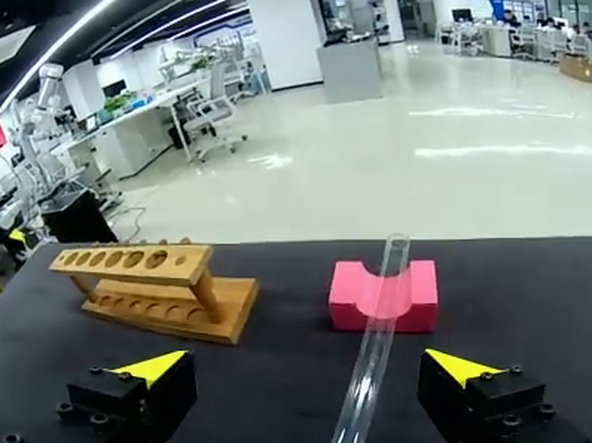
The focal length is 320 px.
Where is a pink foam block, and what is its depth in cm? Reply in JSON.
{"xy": [356, 289], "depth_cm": 23.3}
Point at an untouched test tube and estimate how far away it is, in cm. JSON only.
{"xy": [359, 405], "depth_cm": 19.2}
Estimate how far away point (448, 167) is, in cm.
196.3
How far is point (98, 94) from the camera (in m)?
4.841
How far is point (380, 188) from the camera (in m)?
1.927
